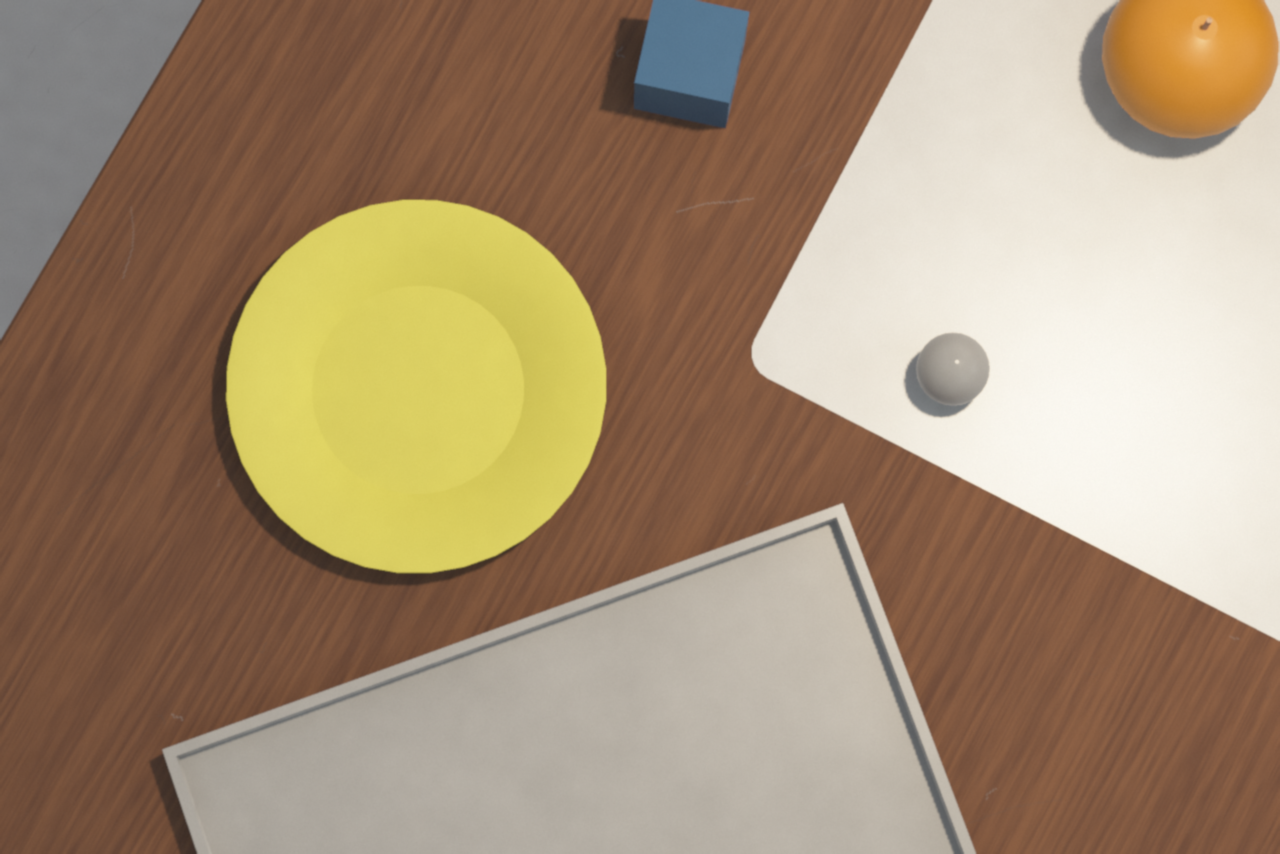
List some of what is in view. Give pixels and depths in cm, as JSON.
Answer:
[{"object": "cube", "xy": [690, 60], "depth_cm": 137.0}]

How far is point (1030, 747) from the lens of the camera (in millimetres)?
1362

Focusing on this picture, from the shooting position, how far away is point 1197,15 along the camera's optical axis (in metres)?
1.347

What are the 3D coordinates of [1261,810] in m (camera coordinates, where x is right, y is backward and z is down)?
(0.261, -1.359, 0.161)

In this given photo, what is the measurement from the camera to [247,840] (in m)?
1.349

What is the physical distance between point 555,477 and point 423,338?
0.085 m

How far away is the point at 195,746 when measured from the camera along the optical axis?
1.346 meters

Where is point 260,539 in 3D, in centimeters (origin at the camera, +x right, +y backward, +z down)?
(-16.1, -137.4, 4.8)

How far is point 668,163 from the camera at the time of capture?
140.4cm

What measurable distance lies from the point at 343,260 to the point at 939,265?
257 mm

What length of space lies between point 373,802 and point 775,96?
1.151 feet

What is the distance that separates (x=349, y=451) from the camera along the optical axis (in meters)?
1.377

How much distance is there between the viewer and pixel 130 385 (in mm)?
1385

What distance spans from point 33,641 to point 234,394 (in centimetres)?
13.4

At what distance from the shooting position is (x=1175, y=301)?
1396mm
